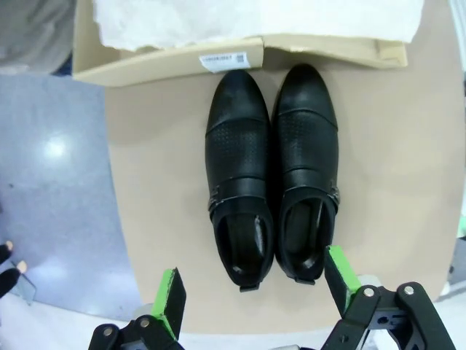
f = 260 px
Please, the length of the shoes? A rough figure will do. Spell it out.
eleven inches
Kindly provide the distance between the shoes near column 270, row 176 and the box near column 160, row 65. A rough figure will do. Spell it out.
seven inches
